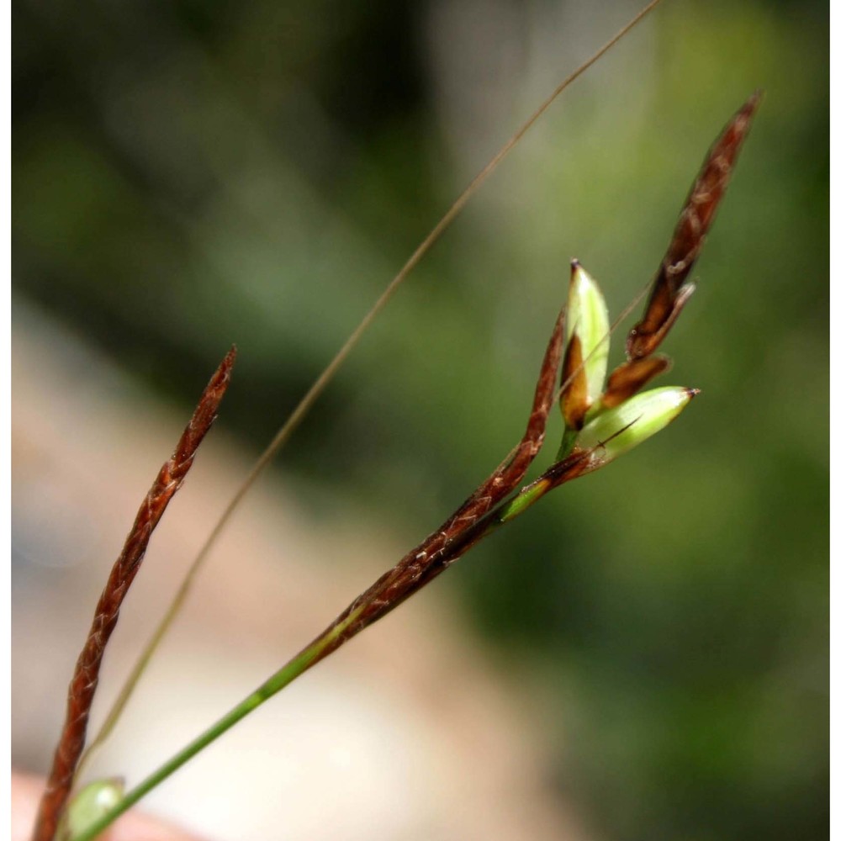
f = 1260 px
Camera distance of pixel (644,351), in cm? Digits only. 5
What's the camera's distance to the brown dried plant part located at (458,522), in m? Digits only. 0.05
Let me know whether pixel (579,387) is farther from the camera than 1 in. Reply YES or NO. YES
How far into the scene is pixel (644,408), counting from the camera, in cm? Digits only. 5
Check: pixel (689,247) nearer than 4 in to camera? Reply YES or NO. YES
